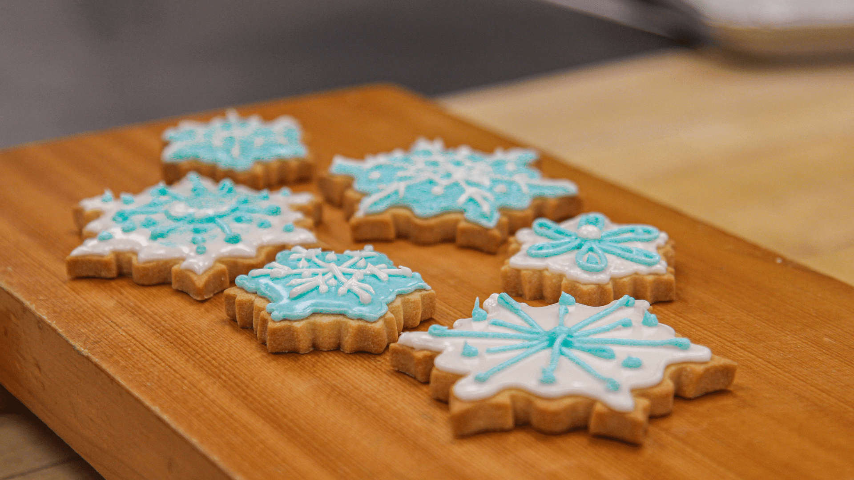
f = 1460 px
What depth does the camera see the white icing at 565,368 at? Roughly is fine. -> 16 in
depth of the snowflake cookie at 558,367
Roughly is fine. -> 16 in
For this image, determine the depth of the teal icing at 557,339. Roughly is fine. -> 16 in
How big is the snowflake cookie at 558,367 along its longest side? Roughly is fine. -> 4 in
